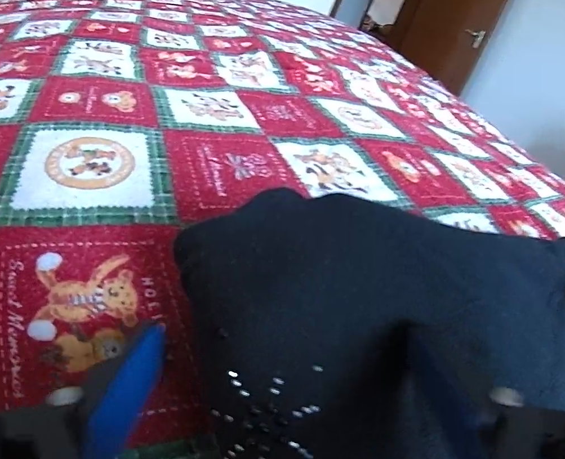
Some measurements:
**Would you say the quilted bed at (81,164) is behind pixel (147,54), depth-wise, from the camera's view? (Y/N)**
N

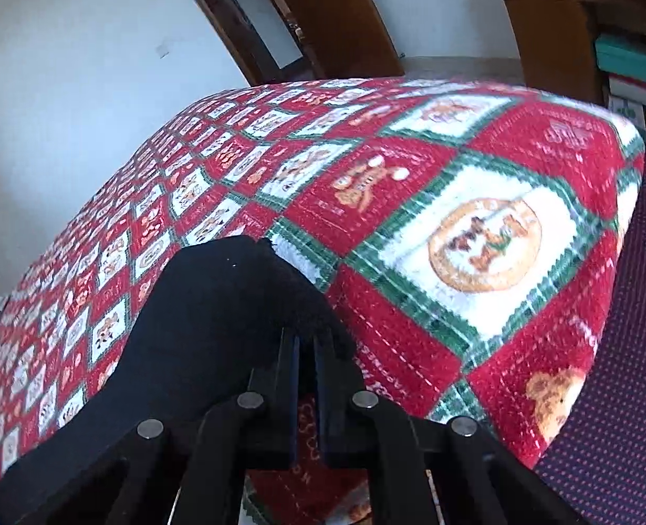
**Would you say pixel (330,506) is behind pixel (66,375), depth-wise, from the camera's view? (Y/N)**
N

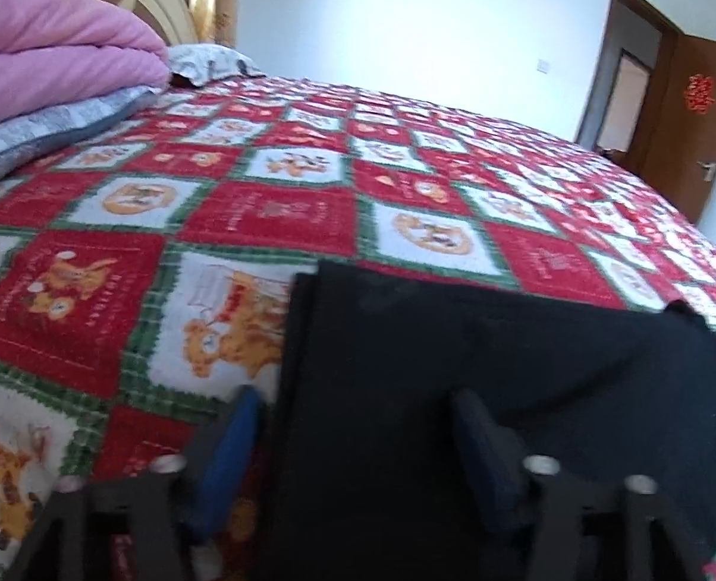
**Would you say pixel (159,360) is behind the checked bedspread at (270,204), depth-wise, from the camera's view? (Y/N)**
N

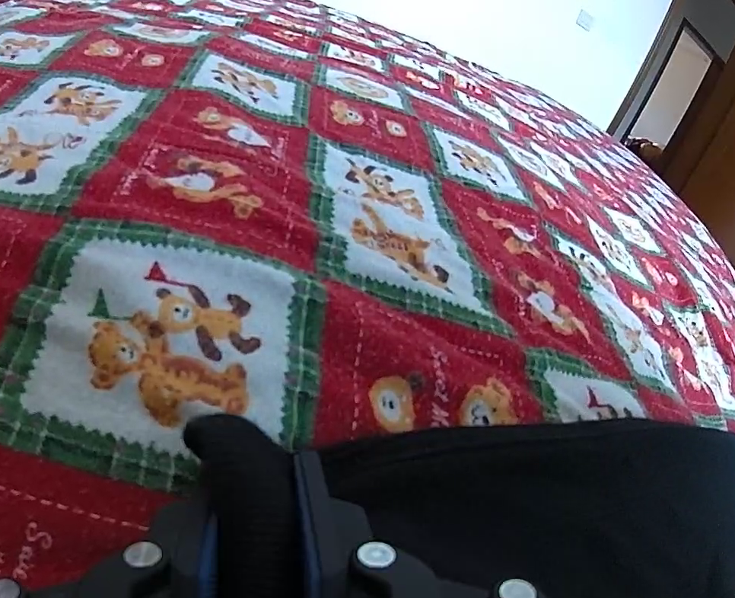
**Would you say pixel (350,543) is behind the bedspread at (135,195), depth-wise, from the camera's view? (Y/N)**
N

